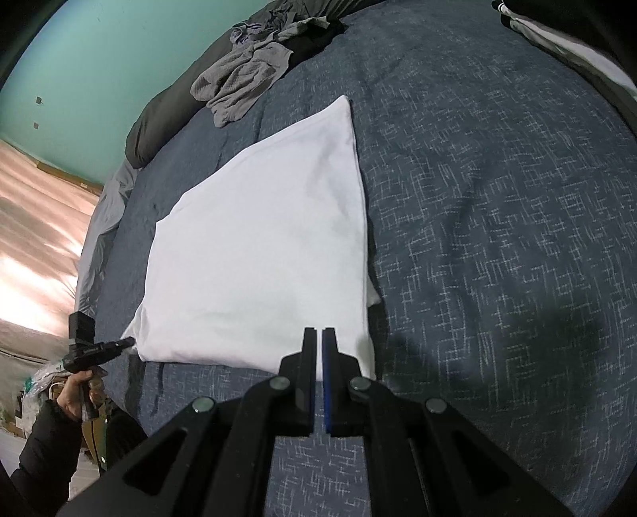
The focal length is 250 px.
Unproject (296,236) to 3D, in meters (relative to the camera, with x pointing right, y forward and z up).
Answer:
(-0.022, 0.249, 0.037)

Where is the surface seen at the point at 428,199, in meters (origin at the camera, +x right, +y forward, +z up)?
(0.090, 0.182, 0.060)

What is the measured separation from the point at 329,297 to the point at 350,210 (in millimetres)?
83

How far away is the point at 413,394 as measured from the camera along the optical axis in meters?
0.141

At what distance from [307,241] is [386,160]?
114 millimetres

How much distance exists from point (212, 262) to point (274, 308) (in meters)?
0.148

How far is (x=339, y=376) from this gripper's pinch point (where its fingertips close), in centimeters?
4.4

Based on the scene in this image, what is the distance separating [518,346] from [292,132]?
360mm

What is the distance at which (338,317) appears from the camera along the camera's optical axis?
18.6cm

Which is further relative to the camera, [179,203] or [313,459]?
[179,203]

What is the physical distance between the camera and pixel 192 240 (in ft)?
1.244

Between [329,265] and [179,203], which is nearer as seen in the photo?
[329,265]

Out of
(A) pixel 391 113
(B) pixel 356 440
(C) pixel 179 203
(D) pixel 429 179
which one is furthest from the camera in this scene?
(C) pixel 179 203

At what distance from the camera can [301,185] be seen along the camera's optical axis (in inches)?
10.67

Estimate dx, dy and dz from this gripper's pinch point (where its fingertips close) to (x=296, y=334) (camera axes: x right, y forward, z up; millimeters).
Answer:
(-19, 76, -16)

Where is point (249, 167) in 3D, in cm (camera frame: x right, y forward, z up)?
(-10.5, 34.0, 16.1)

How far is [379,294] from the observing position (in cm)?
18.1

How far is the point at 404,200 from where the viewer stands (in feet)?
0.640

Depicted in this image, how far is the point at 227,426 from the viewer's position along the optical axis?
2.46 inches

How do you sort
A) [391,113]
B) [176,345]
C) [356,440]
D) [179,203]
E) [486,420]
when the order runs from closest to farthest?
1. [486,420]
2. [356,440]
3. [391,113]
4. [176,345]
5. [179,203]

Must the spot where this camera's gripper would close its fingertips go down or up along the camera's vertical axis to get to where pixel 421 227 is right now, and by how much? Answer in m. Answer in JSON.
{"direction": "up", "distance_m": 0.072}

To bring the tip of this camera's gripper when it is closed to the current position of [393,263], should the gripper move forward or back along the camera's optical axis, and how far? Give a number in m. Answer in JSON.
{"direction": "forward", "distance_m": 0.052}

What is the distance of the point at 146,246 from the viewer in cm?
54.1

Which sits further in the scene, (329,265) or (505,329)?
(329,265)

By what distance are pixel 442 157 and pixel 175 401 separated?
455 mm

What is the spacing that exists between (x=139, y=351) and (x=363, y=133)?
525 mm

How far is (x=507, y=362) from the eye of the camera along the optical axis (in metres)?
0.111
